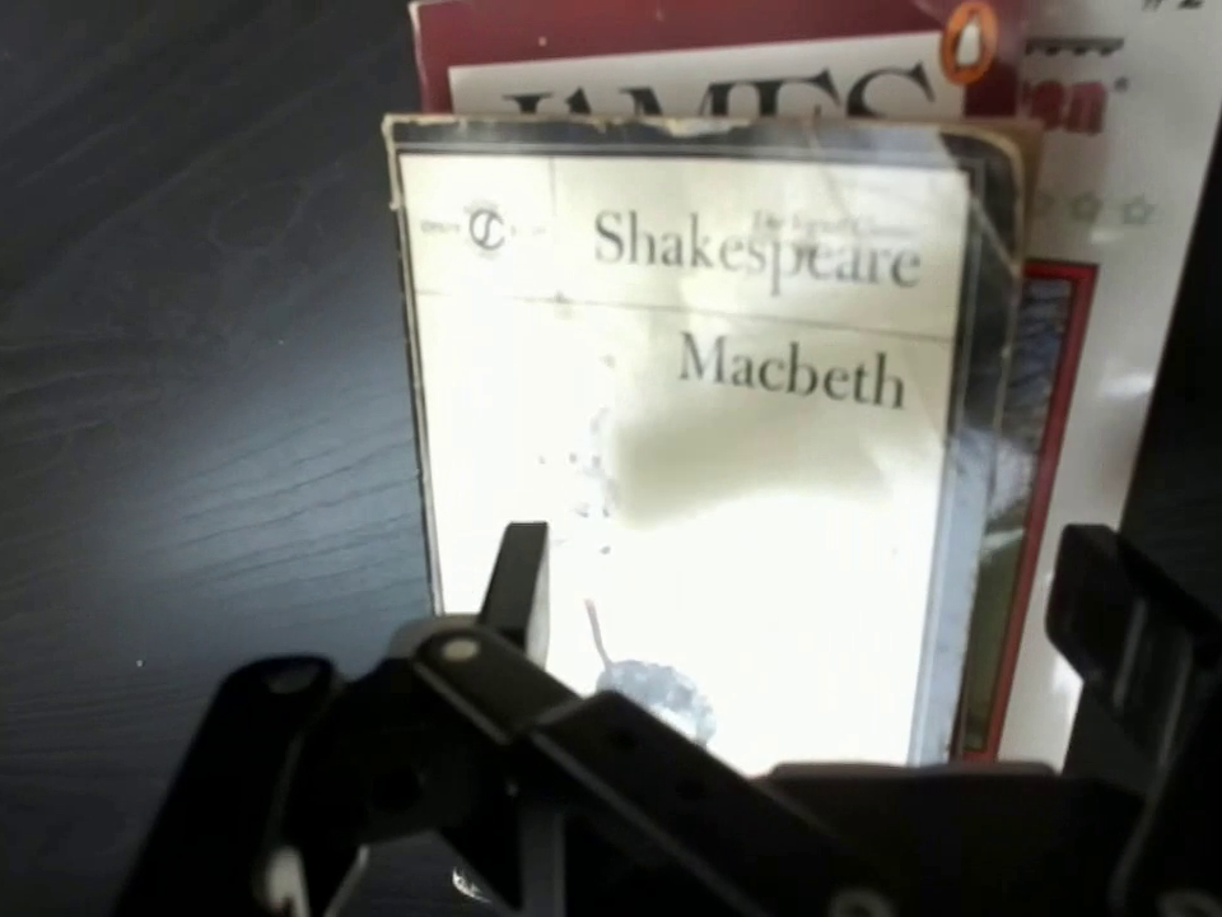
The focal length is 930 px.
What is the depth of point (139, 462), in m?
0.27
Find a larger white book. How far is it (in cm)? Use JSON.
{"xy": [713, 291], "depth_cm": 15.5}
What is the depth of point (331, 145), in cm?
21.4
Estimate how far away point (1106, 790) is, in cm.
9.5
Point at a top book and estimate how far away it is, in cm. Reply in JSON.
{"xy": [866, 59], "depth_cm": 15.4}
